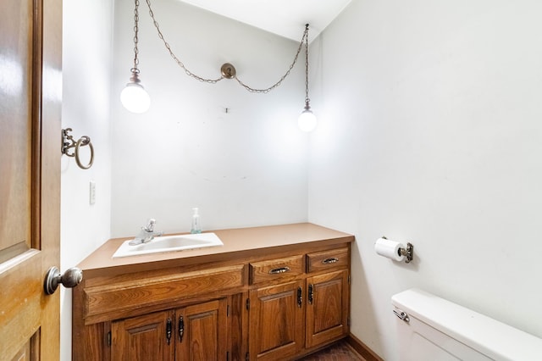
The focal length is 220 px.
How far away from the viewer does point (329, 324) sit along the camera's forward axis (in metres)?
1.62

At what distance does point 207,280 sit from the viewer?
48.8 inches

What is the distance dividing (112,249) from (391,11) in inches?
90.0

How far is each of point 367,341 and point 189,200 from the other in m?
1.67

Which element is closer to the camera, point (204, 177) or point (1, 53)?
point (1, 53)

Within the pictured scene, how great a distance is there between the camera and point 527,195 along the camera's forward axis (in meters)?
0.88

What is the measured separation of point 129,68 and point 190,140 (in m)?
0.64

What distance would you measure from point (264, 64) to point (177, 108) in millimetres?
910

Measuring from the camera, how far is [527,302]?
2.87 ft

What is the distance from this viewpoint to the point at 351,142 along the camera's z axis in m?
1.73

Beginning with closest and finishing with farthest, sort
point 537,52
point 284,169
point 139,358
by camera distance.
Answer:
point 537,52, point 139,358, point 284,169

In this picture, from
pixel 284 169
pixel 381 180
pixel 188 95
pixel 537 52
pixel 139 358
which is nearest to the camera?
pixel 537 52

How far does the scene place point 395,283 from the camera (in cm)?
137

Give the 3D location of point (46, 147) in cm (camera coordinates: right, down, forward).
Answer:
(-60, -9, 59)

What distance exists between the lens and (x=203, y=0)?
1.73m

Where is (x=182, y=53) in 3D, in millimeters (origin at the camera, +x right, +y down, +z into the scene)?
(-703, -1005, 1753)

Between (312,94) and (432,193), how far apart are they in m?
1.41

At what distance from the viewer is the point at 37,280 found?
547 millimetres

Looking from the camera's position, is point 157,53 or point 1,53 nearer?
point 1,53

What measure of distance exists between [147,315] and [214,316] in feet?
1.14

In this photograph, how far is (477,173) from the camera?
102cm

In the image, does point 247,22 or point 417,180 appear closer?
point 417,180

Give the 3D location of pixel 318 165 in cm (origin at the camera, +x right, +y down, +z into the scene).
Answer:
(45, -14, 211)
